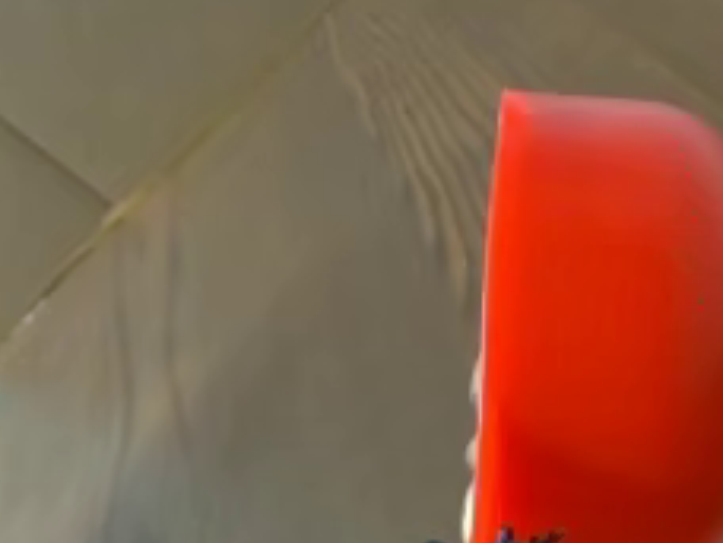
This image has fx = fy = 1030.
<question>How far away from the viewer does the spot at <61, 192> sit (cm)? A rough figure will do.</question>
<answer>95 cm</answer>
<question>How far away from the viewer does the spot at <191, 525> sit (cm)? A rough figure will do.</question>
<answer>53 cm</answer>
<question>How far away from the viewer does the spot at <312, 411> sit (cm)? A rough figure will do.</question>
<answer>51 cm</answer>
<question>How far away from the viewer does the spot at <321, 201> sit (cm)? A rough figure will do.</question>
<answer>66 cm</answer>
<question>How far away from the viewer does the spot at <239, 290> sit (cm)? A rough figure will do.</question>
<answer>67 cm</answer>
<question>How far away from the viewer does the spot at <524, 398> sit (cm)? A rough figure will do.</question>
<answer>10 cm</answer>
